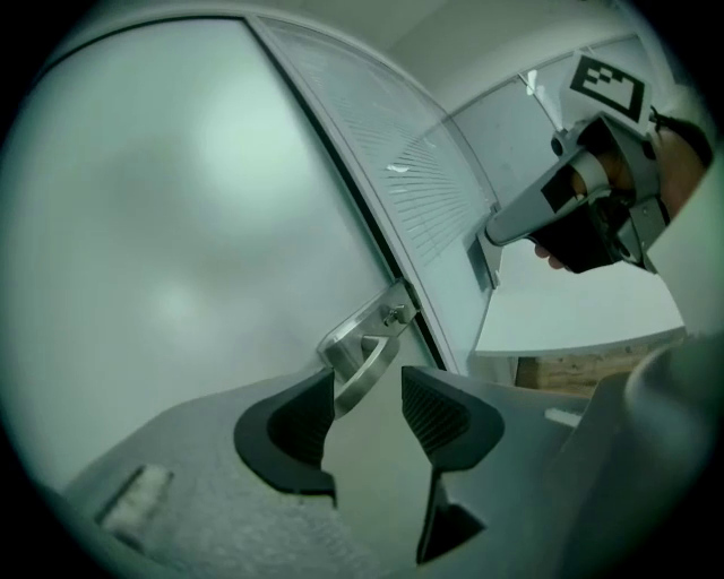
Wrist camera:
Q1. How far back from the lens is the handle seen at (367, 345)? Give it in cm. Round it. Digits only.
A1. 21

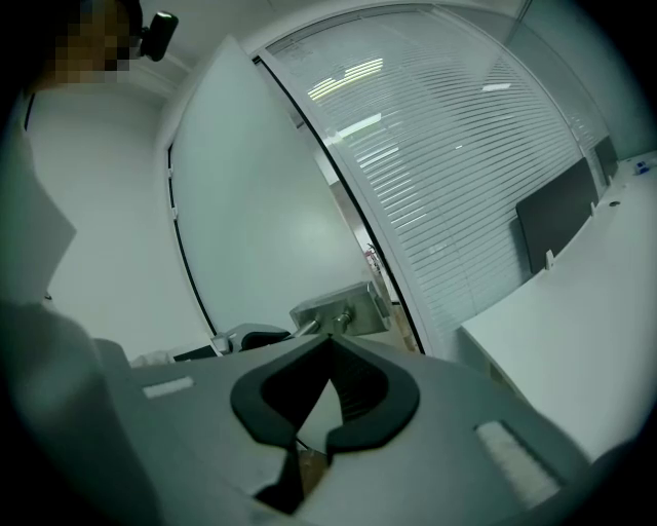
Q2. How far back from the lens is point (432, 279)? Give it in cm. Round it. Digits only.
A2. 39

